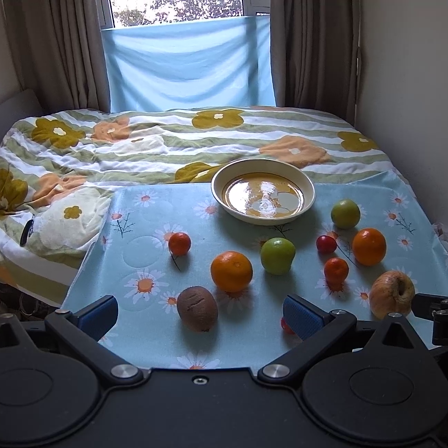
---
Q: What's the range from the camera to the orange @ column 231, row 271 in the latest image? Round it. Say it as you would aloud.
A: Thirteen inches.
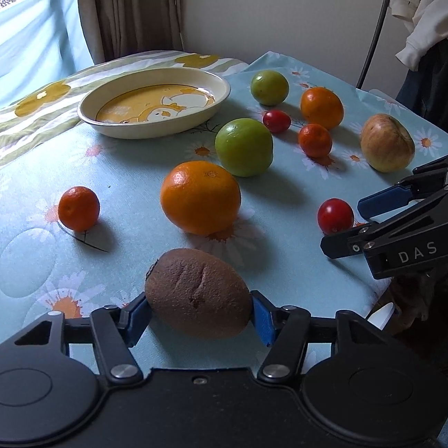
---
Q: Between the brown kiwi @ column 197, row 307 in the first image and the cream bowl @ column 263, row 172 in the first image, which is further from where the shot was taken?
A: The cream bowl.
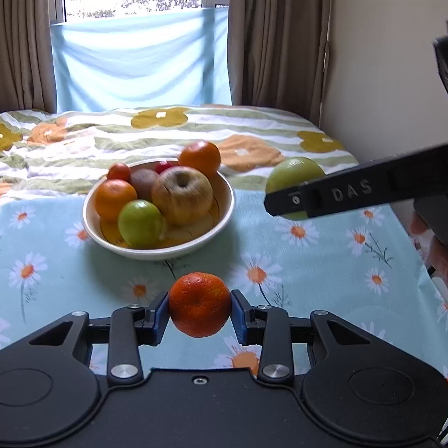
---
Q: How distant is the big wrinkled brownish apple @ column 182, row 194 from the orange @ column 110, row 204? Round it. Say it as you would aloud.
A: Four inches.
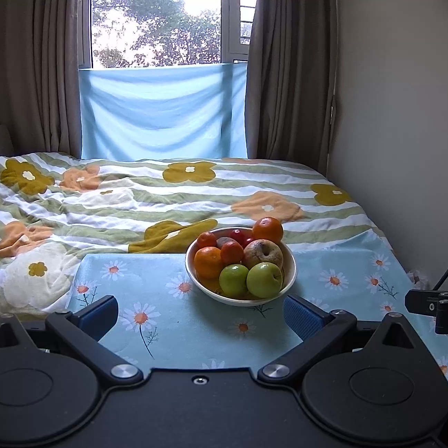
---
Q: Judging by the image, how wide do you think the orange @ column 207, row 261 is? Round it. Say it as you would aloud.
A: Two inches.
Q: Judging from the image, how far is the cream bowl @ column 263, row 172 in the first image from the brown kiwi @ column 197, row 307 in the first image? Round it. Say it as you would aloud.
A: Fourteen inches.
